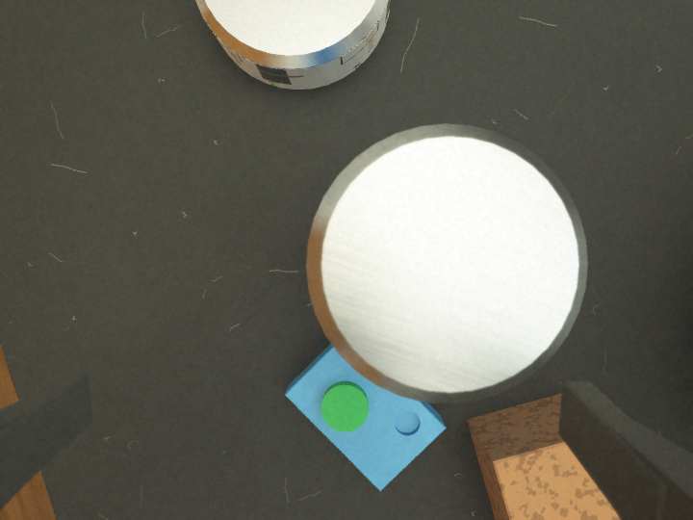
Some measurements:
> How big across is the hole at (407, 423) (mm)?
approx. 12 millimetres
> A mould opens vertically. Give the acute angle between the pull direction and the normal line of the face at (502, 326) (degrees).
approx. 0°
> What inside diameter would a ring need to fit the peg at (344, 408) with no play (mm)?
approx. 21 millimetres
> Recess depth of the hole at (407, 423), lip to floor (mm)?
approx. 4 millimetres
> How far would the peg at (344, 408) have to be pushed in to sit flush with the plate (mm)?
approx. 6 millimetres
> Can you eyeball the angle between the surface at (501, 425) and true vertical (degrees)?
approx. 0°
